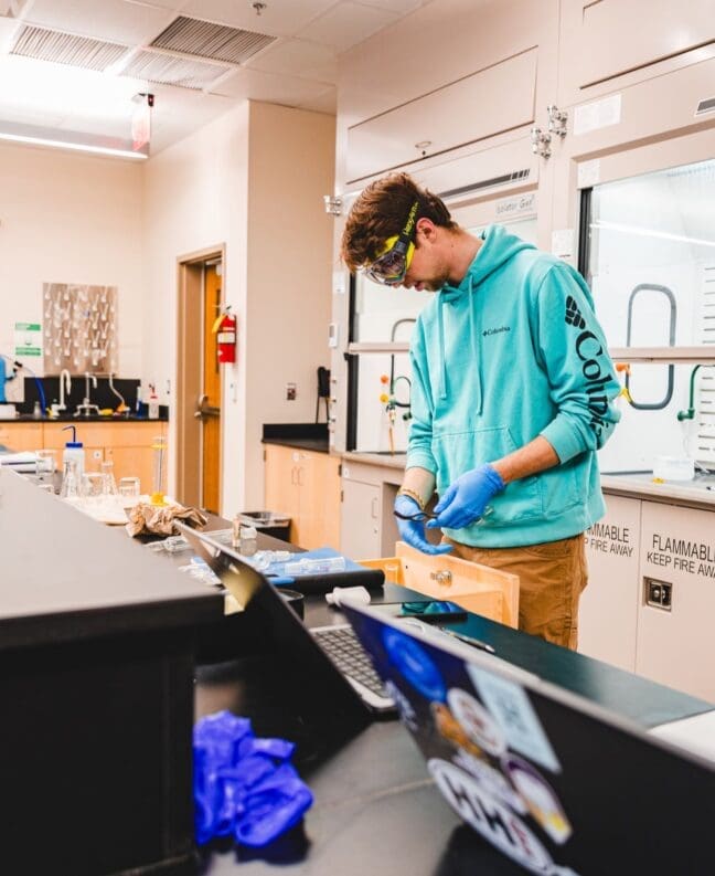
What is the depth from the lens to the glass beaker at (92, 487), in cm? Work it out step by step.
Opposite edges: (87, 472), (87, 503)
True span parallel to the image plane: about 9.6 cm
Span in pixels = 503 - 472 = 31 px
Focal length: about 870 px
Distance from the camera = focal length * true span / span in pixels = 870 * 9.6 / 31 = 269.4 cm
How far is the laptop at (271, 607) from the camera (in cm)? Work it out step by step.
Opposite edges: (179, 524), (395, 710)
True span parallel to the image plane: about 33.3 cm
Span in pixels = sqrt((395 - 179)^2 + (710 - 524)^2) = 285 px
Distance from the camera = focal length * true span / span in pixels = 870 * 33.3 / 285 = 101.7 cm
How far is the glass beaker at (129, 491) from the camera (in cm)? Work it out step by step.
Opposite edges: (129, 476), (129, 507)
True span parallel to the image plane: about 9.7 cm
Span in pixels = 507 - 476 = 31 px
Distance from the camera = focal length * true span / span in pixels = 870 * 9.7 / 31 = 272.2 cm
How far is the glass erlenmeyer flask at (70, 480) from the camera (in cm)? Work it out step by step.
Opposite edges: (71, 461), (68, 499)
True span parallel to the image plane: about 11.8 cm
Span in pixels = sqrt((71 - 68)^2 + (499 - 461)^2) = 38 px
Distance from the camera = focal length * true span / span in pixels = 870 * 11.8 / 38 = 270.2 cm
